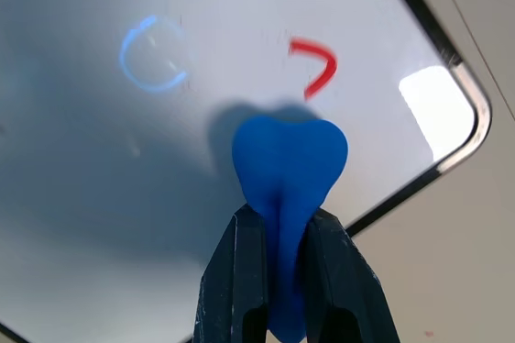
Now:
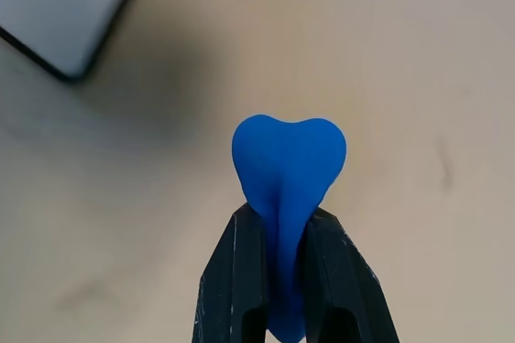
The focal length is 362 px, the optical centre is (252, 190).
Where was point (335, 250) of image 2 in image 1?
on the gripper
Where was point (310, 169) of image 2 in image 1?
moved
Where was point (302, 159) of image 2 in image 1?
moved
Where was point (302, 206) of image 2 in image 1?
moved
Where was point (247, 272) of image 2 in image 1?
on the gripper
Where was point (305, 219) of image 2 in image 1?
on the gripper
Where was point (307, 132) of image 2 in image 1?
moved
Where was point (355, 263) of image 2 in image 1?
on the gripper
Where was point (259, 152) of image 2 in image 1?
moved
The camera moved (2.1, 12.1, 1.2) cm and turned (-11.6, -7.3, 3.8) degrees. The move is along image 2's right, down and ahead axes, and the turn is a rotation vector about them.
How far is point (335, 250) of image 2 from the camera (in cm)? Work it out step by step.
In image 1: it moves with the camera, so can't triangulate
Depth ≈ 9.5 cm
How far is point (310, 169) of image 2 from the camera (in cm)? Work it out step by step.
In image 1: it moved, so can't triangulate
Depth ≈ 10.7 cm
